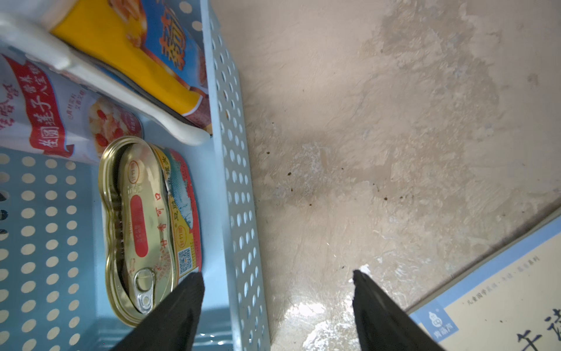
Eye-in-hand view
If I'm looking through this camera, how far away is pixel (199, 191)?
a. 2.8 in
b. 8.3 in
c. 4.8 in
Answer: b
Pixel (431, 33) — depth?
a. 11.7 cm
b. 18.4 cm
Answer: b
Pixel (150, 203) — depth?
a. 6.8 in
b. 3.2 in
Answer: a
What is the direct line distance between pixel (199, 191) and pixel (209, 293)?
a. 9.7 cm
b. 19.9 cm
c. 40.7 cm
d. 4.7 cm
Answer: a
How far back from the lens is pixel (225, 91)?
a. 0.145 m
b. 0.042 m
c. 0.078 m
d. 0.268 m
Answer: a
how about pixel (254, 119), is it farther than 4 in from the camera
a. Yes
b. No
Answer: a
